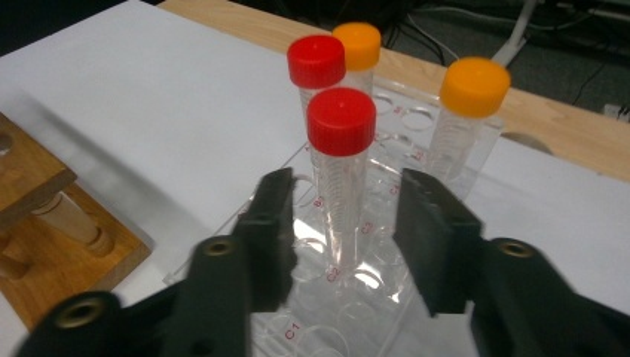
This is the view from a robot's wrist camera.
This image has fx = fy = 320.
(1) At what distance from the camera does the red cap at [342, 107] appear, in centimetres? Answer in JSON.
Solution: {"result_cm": 9.4}
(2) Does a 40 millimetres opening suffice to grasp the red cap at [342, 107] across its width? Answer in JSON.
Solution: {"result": true}
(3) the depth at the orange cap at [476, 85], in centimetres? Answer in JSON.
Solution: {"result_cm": 10.6}
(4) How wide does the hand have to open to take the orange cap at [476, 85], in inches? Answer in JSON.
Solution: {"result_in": 0.8}
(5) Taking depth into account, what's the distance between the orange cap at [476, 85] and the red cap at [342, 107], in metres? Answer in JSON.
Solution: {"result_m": 0.048}
